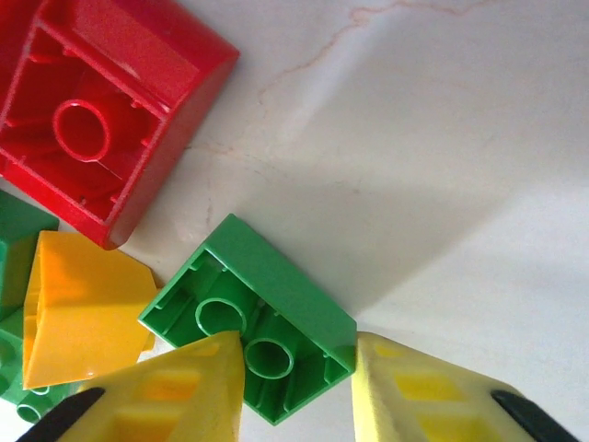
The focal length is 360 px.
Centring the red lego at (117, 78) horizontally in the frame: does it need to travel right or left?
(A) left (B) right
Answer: (B)
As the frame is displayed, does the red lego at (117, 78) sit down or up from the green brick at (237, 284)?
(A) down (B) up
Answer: (B)
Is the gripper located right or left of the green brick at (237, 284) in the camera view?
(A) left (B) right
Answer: (B)
